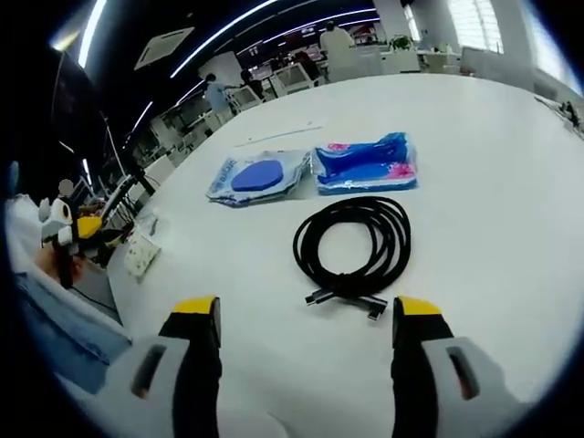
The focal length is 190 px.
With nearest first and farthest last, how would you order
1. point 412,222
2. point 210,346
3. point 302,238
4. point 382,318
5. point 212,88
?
point 210,346
point 382,318
point 412,222
point 302,238
point 212,88

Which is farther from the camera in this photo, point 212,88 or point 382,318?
point 212,88

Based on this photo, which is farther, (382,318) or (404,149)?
(404,149)

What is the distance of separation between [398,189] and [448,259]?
0.341 ft

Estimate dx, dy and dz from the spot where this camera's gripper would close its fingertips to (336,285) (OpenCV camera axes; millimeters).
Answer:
(15, 1, 12)

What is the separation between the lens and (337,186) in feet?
0.777

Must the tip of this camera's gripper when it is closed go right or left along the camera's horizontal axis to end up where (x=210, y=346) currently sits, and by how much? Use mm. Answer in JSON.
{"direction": "left", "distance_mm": 56}

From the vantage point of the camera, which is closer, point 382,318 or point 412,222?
point 382,318

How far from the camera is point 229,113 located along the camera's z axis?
10.488ft

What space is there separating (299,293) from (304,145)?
11.40 inches

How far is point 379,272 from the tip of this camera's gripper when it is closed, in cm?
5.5

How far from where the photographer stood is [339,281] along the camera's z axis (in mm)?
144

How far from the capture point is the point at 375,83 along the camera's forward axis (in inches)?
22.94

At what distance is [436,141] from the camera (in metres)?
0.236

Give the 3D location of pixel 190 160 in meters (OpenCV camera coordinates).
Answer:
(-0.506, -0.238, 0.738)

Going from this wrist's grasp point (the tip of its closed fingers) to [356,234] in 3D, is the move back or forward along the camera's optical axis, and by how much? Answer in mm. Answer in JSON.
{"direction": "forward", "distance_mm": 60}

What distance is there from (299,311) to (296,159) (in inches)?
9.41

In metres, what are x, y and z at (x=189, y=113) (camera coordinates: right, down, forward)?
(-3.114, -2.736, 4.103)

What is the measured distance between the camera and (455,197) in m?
0.164

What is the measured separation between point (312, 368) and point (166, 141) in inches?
229.56

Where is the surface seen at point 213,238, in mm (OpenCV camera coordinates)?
(-134, 39, 268)

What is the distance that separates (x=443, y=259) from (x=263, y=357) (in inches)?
7.03

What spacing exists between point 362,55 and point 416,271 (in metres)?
1.576

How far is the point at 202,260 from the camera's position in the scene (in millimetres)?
244

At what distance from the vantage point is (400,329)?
71 mm

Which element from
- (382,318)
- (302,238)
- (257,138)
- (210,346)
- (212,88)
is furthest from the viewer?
(212,88)

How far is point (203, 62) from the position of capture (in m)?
3.576
